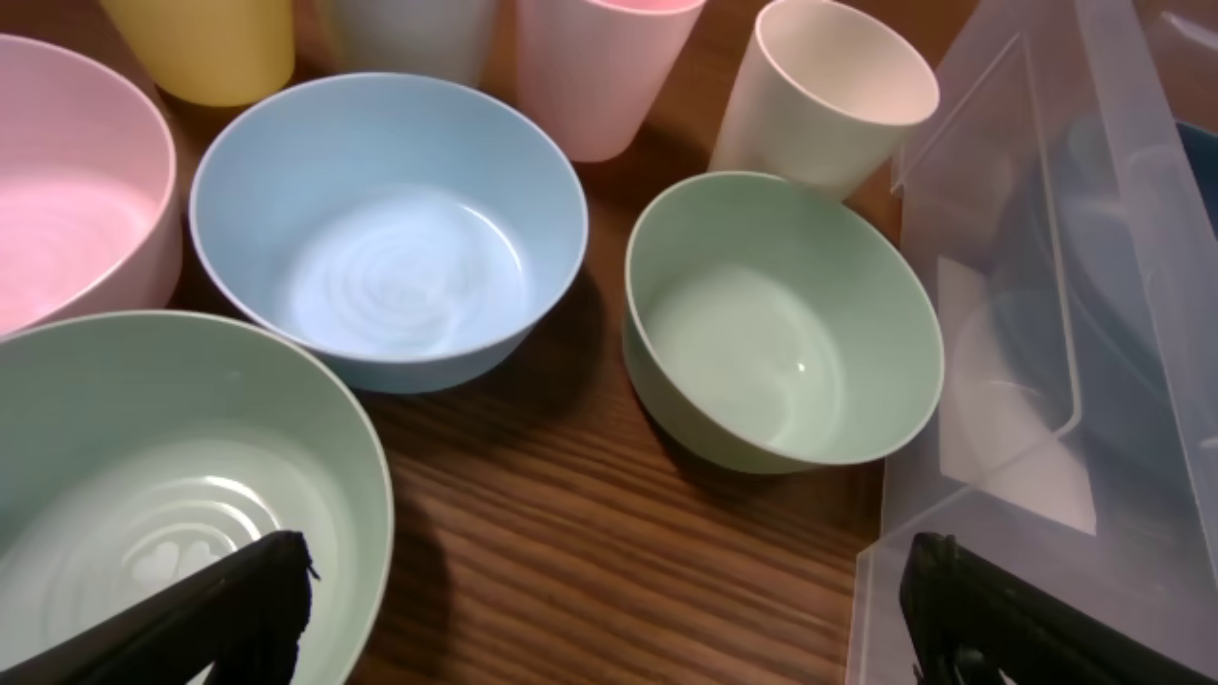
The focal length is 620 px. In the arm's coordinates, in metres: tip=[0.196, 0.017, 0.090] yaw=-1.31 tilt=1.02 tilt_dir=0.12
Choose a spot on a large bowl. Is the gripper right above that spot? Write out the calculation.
Large bowl: at (187, 438)
Where the gripper would land: (523, 637)
Error right in the image ≈ -0.105 m
Error up in the image ≈ 0.049 m
Image right, in the arm's axes = (cos(yaw), sin(yaw)) = (cos(-1.31), sin(-1.31)) = (0.258, -0.966)
Image up, in the arm's axes = (-sin(yaw), cos(yaw)) = (0.966, 0.258)
Move = error right × image right + error up × image up = -0.105 × (0.258, -0.966) + 0.049 × (0.966, 0.258) = (0.020, 0.114) m
New position = tip + move = (0.196, 0.017) + (0.020, 0.114) = (0.216, 0.131) m
Length of the move = √(0.020² + 0.114²) = 0.116 m
Lined up (within 0.02 m)? 0.116 ≥ 0.02, so no
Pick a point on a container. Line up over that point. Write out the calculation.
Container: at (1055, 469)
Where the gripper would land: (523, 637)
Error right in the image ≈ 0.109 m
Error up in the image ≈ 0.030 m
Image right, in the arm's axes = (cos(yaw), sin(yaw)) = (cos(-1.31), sin(-1.31)) = (0.258, -0.966)
Image up, in the arm's axes = (-sin(yaw), cos(yaw)) = (0.966, 0.258)
Move = error right × image right + error up × image up = 0.109 × (0.258, -0.966) + 0.030 × (0.966, 0.258) = (0.057, -0.098) m
New position = tip + move = (0.196, 0.017) + (0.057, -0.098) = (0.253, -0.081) m
Length of the move = √(0.057² + (-0.098)²) = 0.113 m
Lined up before the move (within 0.02 m)? 0.113 ≥ 0.02, so no
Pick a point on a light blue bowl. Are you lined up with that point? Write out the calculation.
Light blue bowl: at (391, 210)
Where the gripper would land: (523, 637)
Error right in the image ≈ -0.067 m
Error up in the image ≈ 0.153 m
Image right, in the arm's axes = (cos(yaw), sin(yaw)) = (cos(-1.31), sin(-1.31)) = (0.258, -0.966)
Image up, in the arm's axes = (-sin(yaw), cos(yaw)) = (0.966, 0.258)
Move = error right × image right + error up × image up = -0.067 × (0.258, -0.966) + 0.153 × (0.966, 0.258) = (0.131, 0.104) m
New position = tip + move = (0.196, 0.017) + (0.131, 0.104) = (0.327, 0.121) m
Length of the move = √(0.131² + 0.104²) = 0.167 m
Lined up (within 0.02 m)? 0.167 ≥ 0.02, so no
